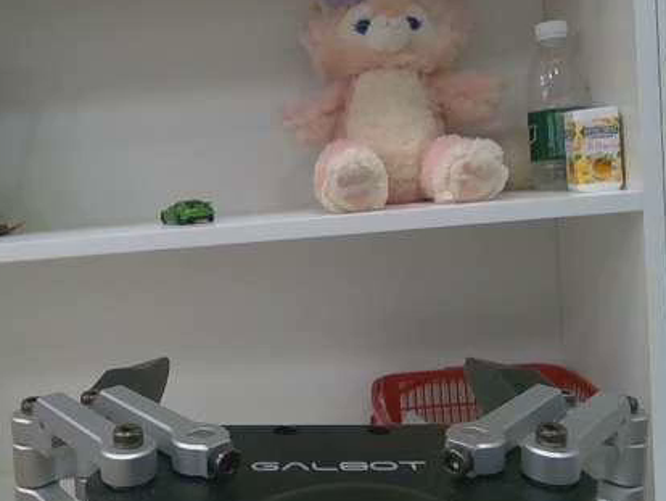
### How far does the point at [172, 140] lie from the point of view of this shot?
roughly 823 mm

### For the point at [58, 355] and the point at [658, 438], whose distance to the camera is larger?
the point at [58, 355]

### What distance is the point at [13, 234] from the camera at?
roughly 774 mm

### Compute the depth of the point at [573, 269] in camera coordinates.
roughly 785 mm

### Estimate the distance between the camera and the point at [573, 384].
roughly 792 mm

### Work out how far the point at [211, 29] is from the camera's viewpoint.
roughly 803 mm

### Now find how far the point at [13, 234] is from the point at [58, 355].
roughly 189 mm

### Compute the norm of the vector from the point at [211, 29] to the point at [658, 438].
roughly 678 mm

